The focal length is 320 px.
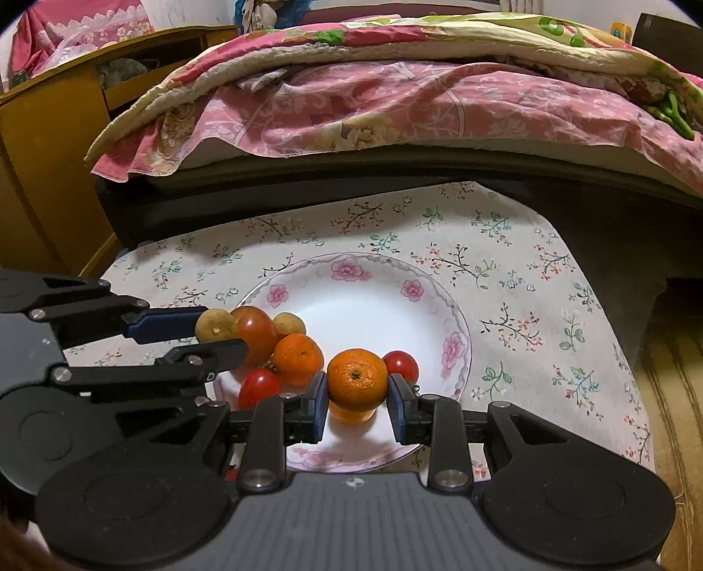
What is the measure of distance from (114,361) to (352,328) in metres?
0.24

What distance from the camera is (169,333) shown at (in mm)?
159

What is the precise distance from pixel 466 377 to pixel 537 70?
0.41m

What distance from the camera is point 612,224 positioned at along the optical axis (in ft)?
1.16

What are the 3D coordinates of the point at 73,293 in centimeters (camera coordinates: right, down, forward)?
(-13.7, -0.6, 11.6)

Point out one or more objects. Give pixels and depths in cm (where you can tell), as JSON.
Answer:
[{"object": "brownish-green round fruit", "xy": [215, 326], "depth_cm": 16.8}, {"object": "wooden cabinet", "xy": [44, 154]}, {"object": "large tomato", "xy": [254, 332], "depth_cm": 21.7}, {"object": "orange mandarin", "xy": [357, 378], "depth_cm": 13.6}]

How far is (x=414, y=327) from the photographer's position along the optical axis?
0.25 m

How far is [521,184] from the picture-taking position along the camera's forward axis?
334mm

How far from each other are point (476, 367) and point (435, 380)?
40 mm

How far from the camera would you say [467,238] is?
32.7cm

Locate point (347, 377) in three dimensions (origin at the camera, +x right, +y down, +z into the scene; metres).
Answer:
(-0.003, 0.031, 0.136)

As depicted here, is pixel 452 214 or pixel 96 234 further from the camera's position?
pixel 96 234

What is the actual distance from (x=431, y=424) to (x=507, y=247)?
27.9cm

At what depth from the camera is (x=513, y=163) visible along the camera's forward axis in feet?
1.07

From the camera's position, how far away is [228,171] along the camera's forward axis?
36.7 cm

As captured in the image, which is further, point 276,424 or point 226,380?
point 226,380

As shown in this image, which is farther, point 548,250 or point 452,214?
point 452,214

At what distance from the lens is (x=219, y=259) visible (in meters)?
0.35
